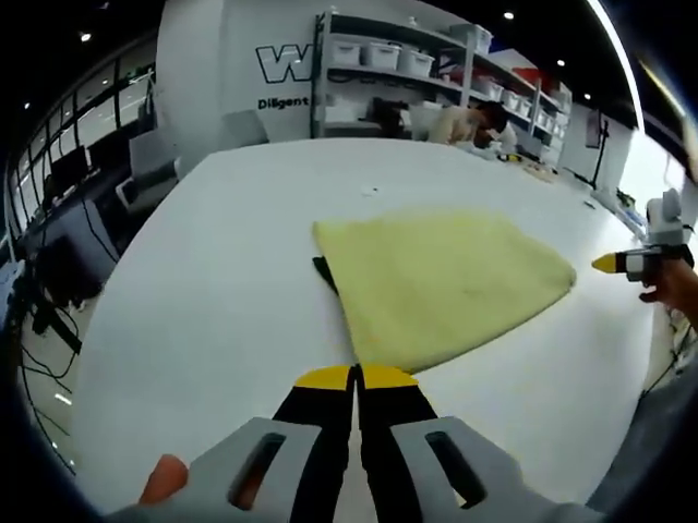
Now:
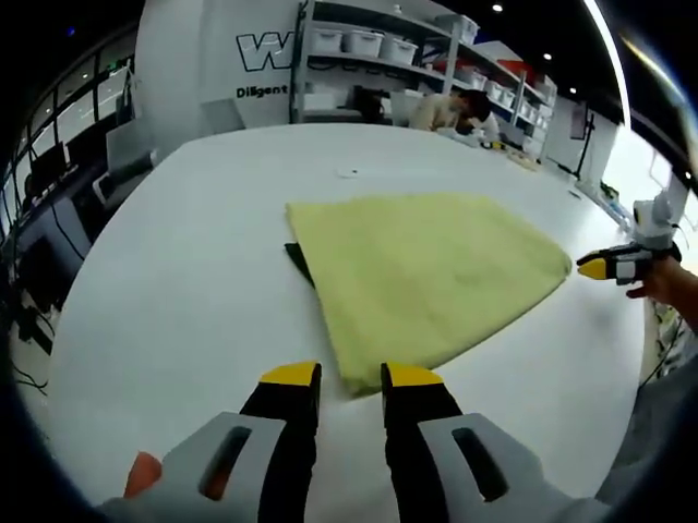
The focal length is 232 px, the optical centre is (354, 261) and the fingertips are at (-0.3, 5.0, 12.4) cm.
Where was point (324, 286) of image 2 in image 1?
[348, 298]
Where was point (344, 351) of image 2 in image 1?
[364, 353]
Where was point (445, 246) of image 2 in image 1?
[456, 262]
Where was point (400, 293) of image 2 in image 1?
[414, 304]
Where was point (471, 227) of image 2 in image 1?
[482, 243]
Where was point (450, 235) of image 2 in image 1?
[462, 252]
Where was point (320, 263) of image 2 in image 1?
[344, 277]
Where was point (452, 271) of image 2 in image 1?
[461, 285]
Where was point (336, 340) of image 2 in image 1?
[358, 345]
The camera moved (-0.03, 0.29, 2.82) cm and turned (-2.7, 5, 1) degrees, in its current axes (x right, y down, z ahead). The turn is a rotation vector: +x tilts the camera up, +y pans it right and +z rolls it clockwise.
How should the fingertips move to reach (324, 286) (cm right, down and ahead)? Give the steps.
In image 1: (348, 298)
Lens distortion: small
Corrected for the turn = (348, 298) rotated by (2.7, -5, -1) degrees = (328, 287)
Shift in x = 328 - 324 = 4 px, too small to triangulate
Estimated depth ~ 18.0 cm
Right of the camera = (x - centre x) * depth / focal length = (324 - 354) * 18.0 / 232 = -2.3 cm
Down from the camera = (y - centre y) * depth / focal length = (286 - 261) * 18.0 / 232 = 1.9 cm
From the fingertips = (right, down, depth) - fingertips = (-2.3, 1.9, 18.0) - (-0.3, 5.0, 12.4) = (-2.0, -3.1, 5.6) cm
Between the fingers? no
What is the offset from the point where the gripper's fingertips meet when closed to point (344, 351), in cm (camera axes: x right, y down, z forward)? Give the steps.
In image 1: (364, 353)
Lens distortion: too large to triangulate
Estimated depth ~ 13.9 cm
Right of the camera ~ -0.7 cm
Down from the camera ~ 5.7 cm
From the fingertips = (right, down, depth) - fingertips = (-0.7, 5.7, 13.9) - (-0.3, 5.0, 12.4) = (-0.4, 0.7, 1.5) cm
Between the fingers? maybe
